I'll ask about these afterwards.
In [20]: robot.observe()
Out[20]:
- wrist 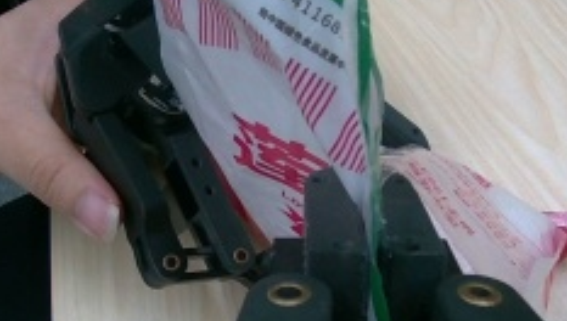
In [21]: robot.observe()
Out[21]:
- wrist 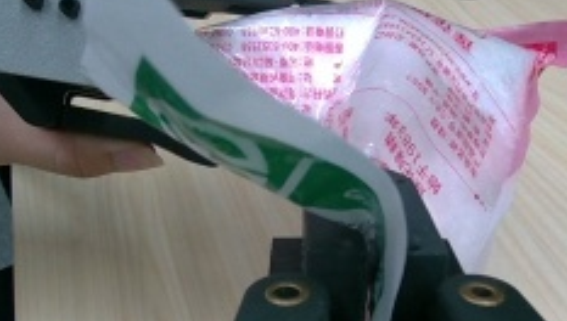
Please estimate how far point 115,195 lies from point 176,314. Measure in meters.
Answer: 0.094 m
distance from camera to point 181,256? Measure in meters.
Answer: 0.288 m
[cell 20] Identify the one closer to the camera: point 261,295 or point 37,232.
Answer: point 261,295
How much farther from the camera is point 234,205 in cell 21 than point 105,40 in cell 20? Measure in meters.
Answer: 0.146 m
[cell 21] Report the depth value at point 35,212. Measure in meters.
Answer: 0.318 m
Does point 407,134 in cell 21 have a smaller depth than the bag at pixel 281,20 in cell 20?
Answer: no
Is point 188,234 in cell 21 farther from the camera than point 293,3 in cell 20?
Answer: yes
